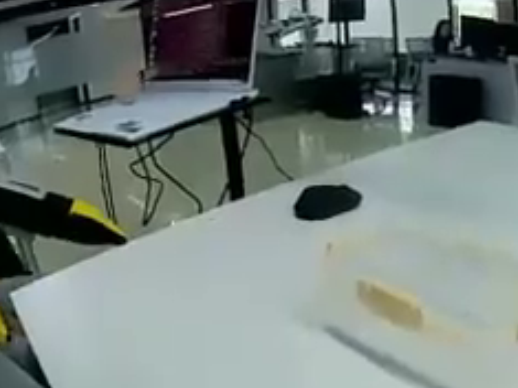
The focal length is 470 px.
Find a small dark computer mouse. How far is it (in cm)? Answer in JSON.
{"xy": [320, 201], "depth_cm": 64.1}
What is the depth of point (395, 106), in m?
4.857
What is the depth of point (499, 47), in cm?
398.6
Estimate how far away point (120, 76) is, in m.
4.919
